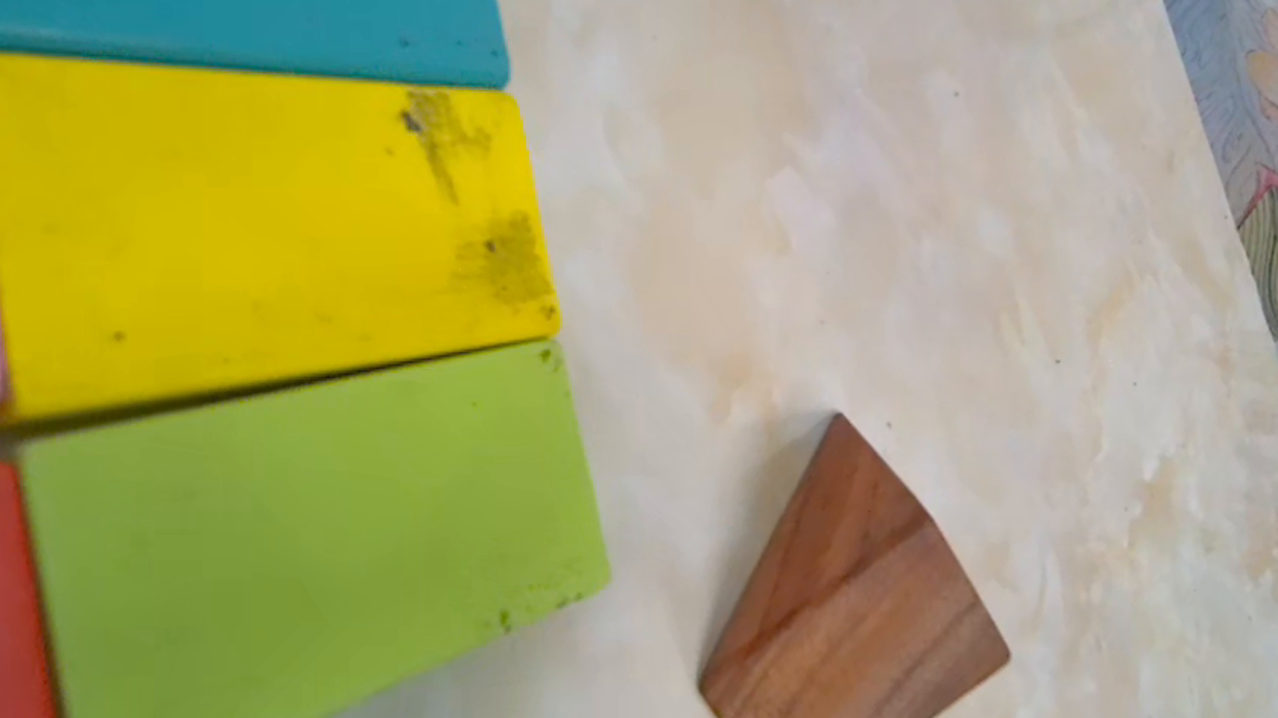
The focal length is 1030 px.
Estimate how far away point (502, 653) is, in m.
0.129
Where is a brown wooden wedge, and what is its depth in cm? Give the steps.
Position in the image: (853, 619)
Edge pixels: (705, 701), (937, 528)
Size in pixels = √((937 − 705)² + (701 − 528)²) = 289 px
Real size ≈ 4.2 cm
Depth = focal length × real size / size in pixels = 1030 × 4.2 / 289 = 15.0 cm
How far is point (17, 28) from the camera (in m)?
0.089
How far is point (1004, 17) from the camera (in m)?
0.289
